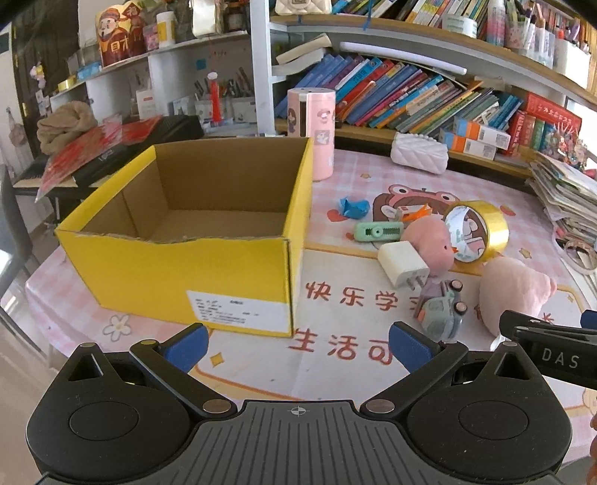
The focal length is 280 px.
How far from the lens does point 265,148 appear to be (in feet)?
1.152

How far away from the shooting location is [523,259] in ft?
1.084

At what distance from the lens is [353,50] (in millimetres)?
495

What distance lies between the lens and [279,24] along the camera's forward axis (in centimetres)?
50.8

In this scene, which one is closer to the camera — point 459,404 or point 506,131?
point 459,404

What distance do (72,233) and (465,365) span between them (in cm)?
29.1

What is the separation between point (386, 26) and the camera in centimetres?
42.6

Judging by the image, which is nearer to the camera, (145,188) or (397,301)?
(397,301)

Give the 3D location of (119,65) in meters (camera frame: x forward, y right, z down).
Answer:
(0.627, -0.615, -0.655)

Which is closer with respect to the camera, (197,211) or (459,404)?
(459,404)

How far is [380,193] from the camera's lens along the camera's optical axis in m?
0.456

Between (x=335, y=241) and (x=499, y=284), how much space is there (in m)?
0.207

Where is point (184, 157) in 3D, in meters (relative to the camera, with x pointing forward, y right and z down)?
(0.359, -0.166, -0.143)

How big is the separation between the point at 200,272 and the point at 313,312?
122mm

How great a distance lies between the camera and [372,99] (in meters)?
0.592

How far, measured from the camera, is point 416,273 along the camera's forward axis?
286 mm

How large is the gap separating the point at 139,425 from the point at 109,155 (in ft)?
2.320

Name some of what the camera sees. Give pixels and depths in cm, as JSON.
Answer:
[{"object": "open yellow box", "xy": [194, 239], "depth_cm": 18.1}]
